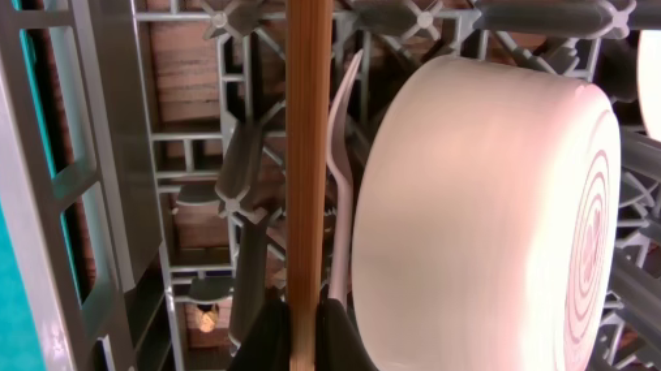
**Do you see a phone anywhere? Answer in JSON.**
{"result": false}

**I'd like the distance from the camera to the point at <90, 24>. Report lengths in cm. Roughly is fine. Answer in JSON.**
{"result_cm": 13}

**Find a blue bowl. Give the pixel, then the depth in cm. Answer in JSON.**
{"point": null, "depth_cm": null}

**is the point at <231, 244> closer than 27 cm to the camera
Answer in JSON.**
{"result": true}

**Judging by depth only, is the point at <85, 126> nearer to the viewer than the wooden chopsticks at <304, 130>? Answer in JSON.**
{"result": false}

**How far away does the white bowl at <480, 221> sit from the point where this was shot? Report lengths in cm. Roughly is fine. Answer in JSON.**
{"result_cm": 11}

